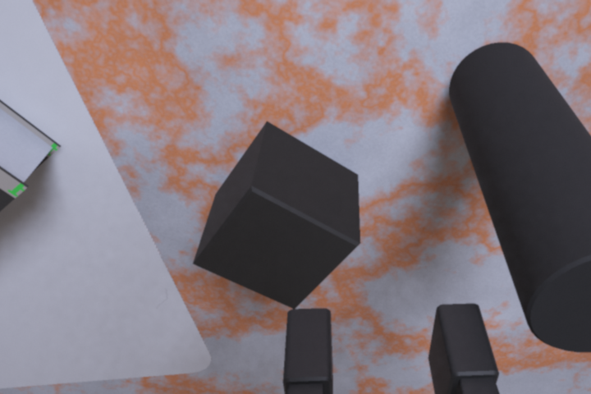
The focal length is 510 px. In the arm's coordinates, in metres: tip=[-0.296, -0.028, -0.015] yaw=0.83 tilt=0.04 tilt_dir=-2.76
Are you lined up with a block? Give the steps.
Block: at (281, 219)
Where the gripper would land: (369, 150)
Gap right in the image ≈ -0.027 m
Gap up in the image ≈ 0.001 m
Image right, in the arm's axes = (cos(yaw), sin(yaw)) = (cos(0.83), sin(0.83)) = (0.675, 0.738)
Image up, in the arm's axes = (-sin(yaw), cos(yaw)) = (-0.738, 0.675)
Move = gap right × image right + gap up × image up = -0.027 × (0.675, 0.738) + 0.001 × (-0.738, 0.675) = (-0.019, -0.019) m
New position = tip + move = (-0.296, -0.028) + (-0.019, -0.019) = (-0.315, -0.047) m
Distance to move = √((-0.019)² + (-0.019)²) = 0.027 m
Lined up (within 0.02 m)? 0.027 ≥ 0.02, so no
